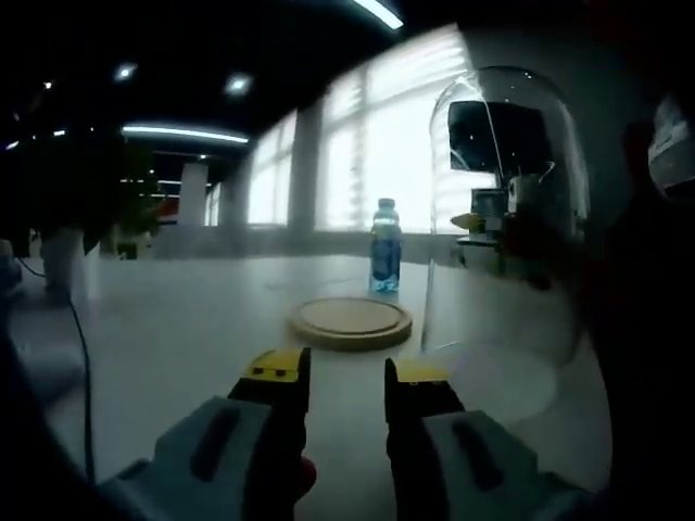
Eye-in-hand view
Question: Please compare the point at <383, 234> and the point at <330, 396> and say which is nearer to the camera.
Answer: point at <330, 396>

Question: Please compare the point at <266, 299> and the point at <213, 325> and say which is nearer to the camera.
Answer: point at <213, 325>

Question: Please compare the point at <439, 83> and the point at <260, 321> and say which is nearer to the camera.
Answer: point at <260, 321>

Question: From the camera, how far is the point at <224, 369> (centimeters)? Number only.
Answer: 17.2

